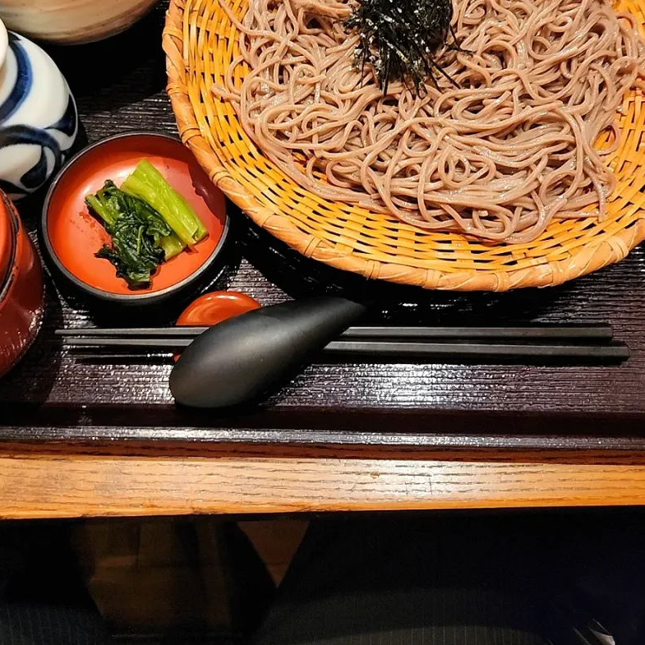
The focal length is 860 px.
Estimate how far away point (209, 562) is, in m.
0.451
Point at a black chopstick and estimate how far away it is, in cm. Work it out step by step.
Location: (396, 348)
Edge pixels: (67, 344), (627, 352)
Apparent size = √((627 - 67)² + (352 - 344)²) = 560 px
Actual size ≈ 21.3 cm
Depth = focal length × actual size / apparent size = 860 × 21.3 / 560 = 32.7 cm
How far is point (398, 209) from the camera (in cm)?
35.8
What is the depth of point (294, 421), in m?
0.327
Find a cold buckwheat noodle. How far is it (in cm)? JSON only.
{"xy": [445, 132], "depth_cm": 37.8}
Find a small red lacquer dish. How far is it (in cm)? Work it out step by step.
Location: (89, 233)
Edge pixels: (43, 235), (225, 201)
Apparent size = √((225 - 43)² + (235 - 201)²) = 185 px
Actual size ≈ 7.7 cm
Depth = focal length × actual size / apparent size = 860 × 7.7 / 185 = 35.8 cm
